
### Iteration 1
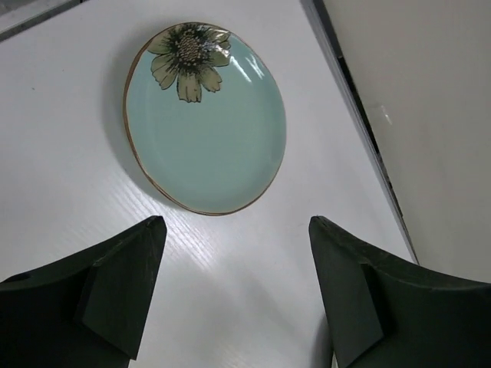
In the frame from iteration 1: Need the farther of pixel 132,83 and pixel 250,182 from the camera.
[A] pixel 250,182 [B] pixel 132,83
A
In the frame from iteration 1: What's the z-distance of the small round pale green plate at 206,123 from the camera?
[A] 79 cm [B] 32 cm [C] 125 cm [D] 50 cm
B

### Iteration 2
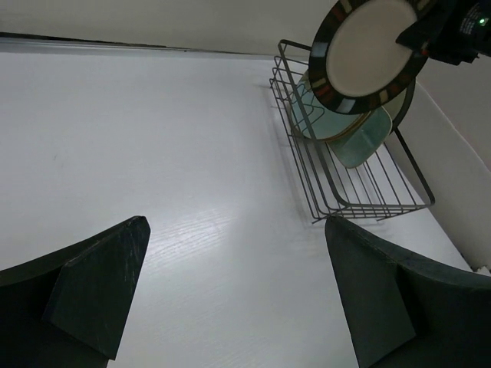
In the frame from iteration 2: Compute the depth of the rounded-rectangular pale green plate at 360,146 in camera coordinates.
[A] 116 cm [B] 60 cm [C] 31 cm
B
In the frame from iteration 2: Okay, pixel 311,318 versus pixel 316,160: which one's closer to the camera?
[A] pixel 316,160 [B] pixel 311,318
B
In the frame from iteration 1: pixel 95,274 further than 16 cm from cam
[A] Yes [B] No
B
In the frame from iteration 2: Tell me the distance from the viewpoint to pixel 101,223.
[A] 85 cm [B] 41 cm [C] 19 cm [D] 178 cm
B
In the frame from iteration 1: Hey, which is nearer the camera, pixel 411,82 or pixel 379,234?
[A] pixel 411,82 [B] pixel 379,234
A
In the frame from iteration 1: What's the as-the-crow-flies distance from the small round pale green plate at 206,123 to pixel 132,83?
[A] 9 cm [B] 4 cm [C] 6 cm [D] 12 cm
A
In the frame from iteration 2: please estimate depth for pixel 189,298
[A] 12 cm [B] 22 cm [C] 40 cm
C
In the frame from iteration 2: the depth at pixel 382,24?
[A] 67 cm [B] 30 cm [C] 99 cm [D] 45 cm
D
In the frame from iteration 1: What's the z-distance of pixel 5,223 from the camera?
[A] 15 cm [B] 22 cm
B
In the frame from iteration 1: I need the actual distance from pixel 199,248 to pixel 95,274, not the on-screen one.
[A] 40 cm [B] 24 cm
B
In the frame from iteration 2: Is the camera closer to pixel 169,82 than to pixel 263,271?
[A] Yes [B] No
B
